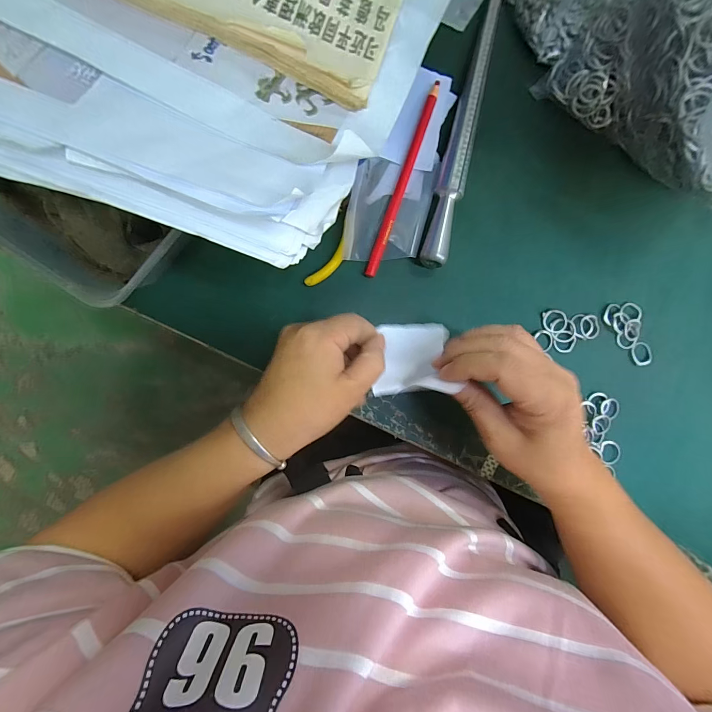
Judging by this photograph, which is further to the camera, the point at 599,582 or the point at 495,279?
the point at 495,279

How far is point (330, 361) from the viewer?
0.208 m

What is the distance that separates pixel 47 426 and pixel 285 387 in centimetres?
111.9

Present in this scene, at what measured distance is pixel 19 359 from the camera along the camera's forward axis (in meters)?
0.908

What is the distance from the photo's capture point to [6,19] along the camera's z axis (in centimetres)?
15.2

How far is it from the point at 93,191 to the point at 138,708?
207mm

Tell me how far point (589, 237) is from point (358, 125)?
249mm

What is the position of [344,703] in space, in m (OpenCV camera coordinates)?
(-0.004, 0.129, 0.125)

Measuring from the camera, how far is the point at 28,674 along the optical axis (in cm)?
11.9

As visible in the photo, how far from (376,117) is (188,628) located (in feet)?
0.875

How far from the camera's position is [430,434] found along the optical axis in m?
0.294

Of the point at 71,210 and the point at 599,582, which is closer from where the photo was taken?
the point at 71,210

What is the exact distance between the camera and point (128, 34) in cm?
16.2

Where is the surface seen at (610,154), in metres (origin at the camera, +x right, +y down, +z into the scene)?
(0.234, -0.185, 0.309)

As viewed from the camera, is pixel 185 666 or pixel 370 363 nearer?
pixel 185 666

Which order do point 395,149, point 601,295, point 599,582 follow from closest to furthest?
1. point 599,582
2. point 395,149
3. point 601,295

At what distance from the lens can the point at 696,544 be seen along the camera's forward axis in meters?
0.331

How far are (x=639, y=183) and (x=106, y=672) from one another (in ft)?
1.584

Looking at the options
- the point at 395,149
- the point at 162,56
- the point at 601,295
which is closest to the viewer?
the point at 162,56

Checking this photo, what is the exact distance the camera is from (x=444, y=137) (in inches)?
11.23

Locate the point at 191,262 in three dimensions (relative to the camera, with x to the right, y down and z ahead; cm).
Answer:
(-12.4, -7.1, 25.4)

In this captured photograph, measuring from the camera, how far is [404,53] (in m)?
0.194

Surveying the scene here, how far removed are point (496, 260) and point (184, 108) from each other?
0.255 m
